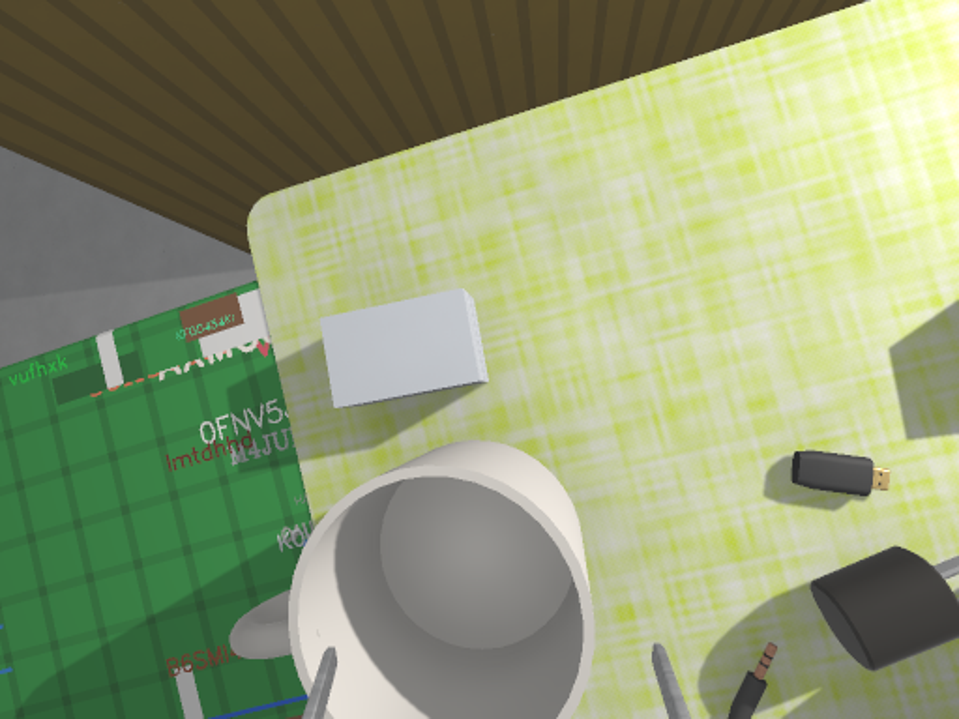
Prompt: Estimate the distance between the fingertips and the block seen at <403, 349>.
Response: It measures 11.5 cm.

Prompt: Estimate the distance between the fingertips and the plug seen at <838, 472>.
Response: It measures 15.4 cm.

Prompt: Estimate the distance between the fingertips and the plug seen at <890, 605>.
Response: It measures 14.3 cm.

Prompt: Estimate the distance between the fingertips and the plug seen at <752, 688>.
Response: It measures 13.8 cm.

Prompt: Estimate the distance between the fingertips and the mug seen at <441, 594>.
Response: It measures 10.6 cm.

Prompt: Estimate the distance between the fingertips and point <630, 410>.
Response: It measures 12.3 cm.

